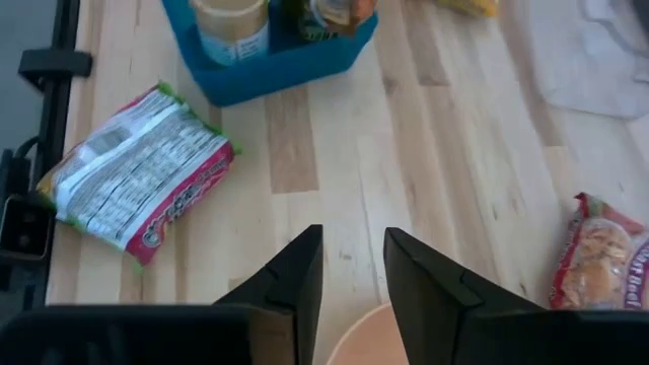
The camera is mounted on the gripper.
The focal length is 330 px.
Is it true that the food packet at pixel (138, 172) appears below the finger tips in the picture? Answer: No.
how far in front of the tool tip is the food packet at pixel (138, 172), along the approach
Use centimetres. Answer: 15 centimetres.
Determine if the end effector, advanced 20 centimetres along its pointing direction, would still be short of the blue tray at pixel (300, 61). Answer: Yes
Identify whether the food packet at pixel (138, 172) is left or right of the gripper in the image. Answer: From what I can see, left.
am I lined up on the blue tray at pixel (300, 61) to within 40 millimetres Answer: No
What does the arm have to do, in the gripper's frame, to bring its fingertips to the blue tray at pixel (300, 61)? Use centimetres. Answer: You'd move 3 centimetres to the left, 6 centimetres up and 24 centimetres forward.
